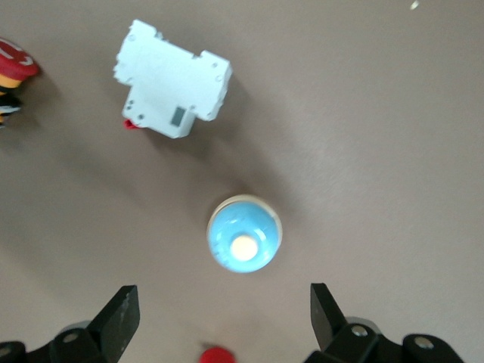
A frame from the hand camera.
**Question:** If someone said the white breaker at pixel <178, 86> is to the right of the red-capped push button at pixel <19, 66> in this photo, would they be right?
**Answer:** yes

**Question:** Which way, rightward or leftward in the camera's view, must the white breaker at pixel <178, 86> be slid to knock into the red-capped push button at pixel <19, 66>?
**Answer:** leftward

